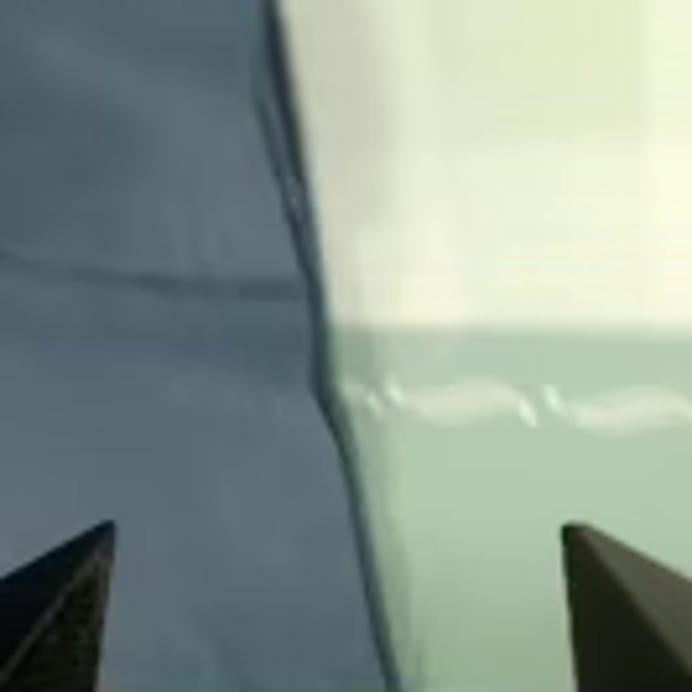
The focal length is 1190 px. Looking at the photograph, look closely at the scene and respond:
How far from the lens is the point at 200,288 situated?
28.5cm

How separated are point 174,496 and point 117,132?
0.107 metres

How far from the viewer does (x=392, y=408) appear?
282 mm

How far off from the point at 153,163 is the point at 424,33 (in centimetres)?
7.3

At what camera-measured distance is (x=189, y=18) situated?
24.9cm

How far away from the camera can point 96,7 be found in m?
0.256

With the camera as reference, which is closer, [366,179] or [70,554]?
[70,554]

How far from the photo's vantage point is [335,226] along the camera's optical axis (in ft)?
0.864

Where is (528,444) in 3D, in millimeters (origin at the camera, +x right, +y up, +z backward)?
(42, -23, -274)

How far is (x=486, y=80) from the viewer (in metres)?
0.234

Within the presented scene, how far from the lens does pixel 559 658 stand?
304 mm

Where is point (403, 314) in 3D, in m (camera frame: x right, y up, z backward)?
(0.013, 0.007, -0.269)

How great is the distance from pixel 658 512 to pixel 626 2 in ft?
0.380

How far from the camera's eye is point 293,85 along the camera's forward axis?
25.0 centimetres

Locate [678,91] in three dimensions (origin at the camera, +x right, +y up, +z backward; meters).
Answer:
(0.062, 0.047, -0.222)

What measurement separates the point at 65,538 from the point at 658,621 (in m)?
0.235

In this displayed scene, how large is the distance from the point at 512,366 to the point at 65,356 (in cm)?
12.2

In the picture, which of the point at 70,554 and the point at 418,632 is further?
the point at 418,632

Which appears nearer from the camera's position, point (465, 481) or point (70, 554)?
point (70, 554)

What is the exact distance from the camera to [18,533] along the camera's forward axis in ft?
1.188

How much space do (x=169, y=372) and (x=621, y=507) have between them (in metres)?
0.116
